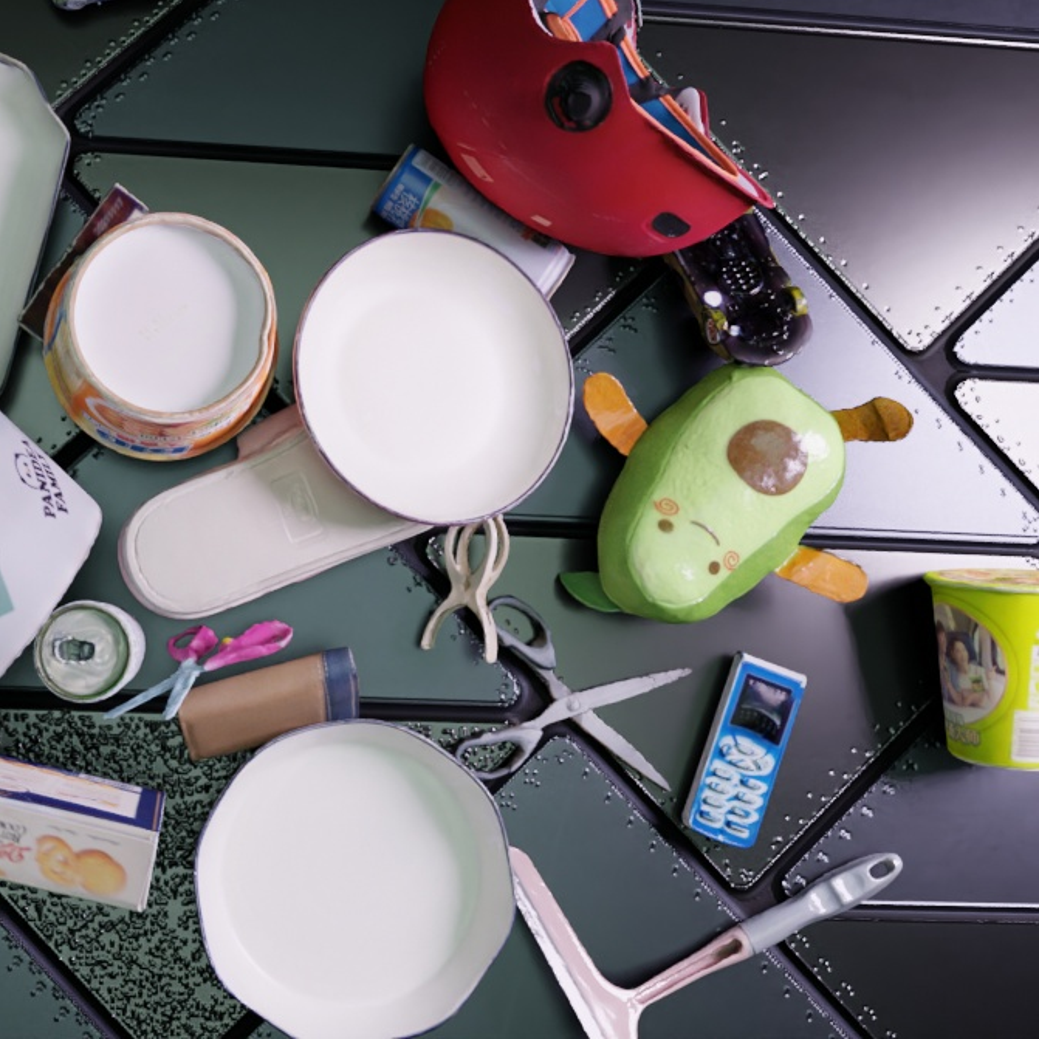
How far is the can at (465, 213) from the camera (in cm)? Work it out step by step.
Opposite edges: (388, 175), (557, 289)
True size parallel to the image plane: about 13.7 cm
Size in the image = sqrt((557 - 388)^2 + (289 - 175)^2) = 204 px
Focal length: about 1420 px
Depth = focal length * true size / size in the image = 1420 * 13.7 / 204 = 95.4 cm
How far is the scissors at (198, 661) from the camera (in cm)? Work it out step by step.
Opposite edges: (106, 720), (263, 621)
True size parallel to the image plane: about 11.5 cm
Size in the image = sqrt((263 - 106)^2 + (720 - 621)^2) = 186 px
Depth = focal length * true size / size in the image = 1420 * 11.5 / 186 = 87.8 cm
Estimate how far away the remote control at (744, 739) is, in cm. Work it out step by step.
Opposite edges: (771, 662), (713, 841)
True size parallel to the image plane: about 12.7 cm
Size in the image = sqrt((771 - 713)^2 + (841 - 662)^2) = 188 px
Depth = focal length * true size / size in the image = 1420 * 12.7 / 188 = 95.9 cm
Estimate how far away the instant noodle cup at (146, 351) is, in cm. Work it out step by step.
Opposite edges: (159, 211), (159, 462)
True size parallel to the image plane: about 15.1 cm
Size in the image = 462 - 211 = 251 px
Depth = focal length * true size / size in the image = 1420 * 15.1 / 251 = 85.4 cm
